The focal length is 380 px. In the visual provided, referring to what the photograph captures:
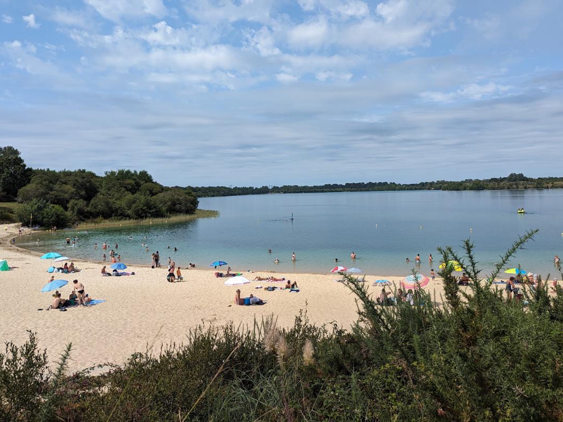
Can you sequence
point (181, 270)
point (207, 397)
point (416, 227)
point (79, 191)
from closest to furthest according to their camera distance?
point (207, 397), point (181, 270), point (416, 227), point (79, 191)

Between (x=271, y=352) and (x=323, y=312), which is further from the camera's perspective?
(x=323, y=312)

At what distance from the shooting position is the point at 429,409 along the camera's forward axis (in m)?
2.63

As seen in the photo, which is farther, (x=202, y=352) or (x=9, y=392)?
(x=202, y=352)

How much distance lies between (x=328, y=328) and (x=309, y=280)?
473 inches

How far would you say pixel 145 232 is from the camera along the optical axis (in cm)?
5979

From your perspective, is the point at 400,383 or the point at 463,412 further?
the point at 400,383

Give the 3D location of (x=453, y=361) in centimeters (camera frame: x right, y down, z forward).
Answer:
(120, 104, 256)

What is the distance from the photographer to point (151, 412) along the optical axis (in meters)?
3.40

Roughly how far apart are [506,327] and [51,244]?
5012 centimetres

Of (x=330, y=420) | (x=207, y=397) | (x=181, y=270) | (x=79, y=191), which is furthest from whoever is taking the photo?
(x=79, y=191)

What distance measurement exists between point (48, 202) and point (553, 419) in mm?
76150

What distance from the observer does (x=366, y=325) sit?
5.08 metres

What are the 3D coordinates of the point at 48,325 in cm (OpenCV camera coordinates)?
(-857, 424, 1421)

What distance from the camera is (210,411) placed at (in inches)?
149

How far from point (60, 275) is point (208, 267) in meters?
11.0

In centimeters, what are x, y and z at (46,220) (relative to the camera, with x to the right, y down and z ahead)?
(-3696, 151, 6079)

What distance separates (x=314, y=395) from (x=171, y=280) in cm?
2132

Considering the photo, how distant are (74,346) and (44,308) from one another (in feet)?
20.3

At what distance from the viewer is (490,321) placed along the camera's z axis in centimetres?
307

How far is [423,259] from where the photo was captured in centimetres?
3316

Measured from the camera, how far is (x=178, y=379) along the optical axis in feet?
13.5

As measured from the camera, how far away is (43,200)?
2474 inches
